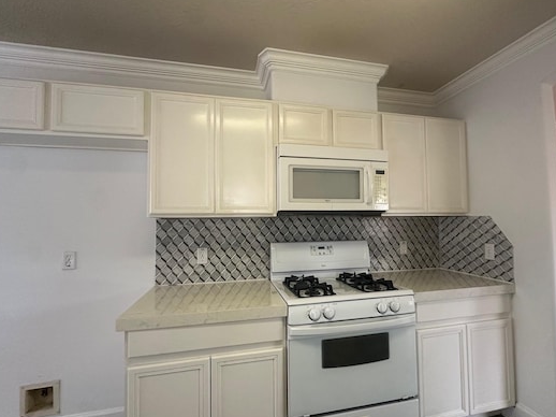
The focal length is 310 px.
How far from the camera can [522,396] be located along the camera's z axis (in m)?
1.99

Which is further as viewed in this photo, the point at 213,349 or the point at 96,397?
the point at 96,397

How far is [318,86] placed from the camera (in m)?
2.23

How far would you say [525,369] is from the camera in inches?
77.7

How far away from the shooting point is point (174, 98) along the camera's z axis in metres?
1.99

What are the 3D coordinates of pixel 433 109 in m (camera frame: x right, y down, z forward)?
(1.46, -0.93, 2.84)

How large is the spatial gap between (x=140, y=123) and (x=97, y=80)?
620 mm

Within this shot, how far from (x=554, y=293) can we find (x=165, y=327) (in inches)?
87.9

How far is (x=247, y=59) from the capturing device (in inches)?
87.5

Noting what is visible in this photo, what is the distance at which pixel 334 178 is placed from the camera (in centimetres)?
212

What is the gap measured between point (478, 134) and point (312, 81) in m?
1.37

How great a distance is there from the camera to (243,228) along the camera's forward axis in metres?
2.35

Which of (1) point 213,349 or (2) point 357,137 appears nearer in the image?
(1) point 213,349

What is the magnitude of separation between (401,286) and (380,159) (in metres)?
0.88

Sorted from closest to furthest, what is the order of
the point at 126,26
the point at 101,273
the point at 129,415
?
the point at 129,415 < the point at 126,26 < the point at 101,273

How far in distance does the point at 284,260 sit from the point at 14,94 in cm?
188

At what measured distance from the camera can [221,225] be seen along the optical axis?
7.61ft

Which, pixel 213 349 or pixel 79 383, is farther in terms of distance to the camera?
pixel 79 383

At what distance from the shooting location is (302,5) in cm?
165

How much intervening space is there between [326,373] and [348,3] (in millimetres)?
1984

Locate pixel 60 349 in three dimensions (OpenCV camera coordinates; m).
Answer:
(-1.43, 0.93, 2.14)

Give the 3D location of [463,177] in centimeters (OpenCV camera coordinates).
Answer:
(150, -25, 244)

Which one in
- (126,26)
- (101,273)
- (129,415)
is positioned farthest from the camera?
(101,273)
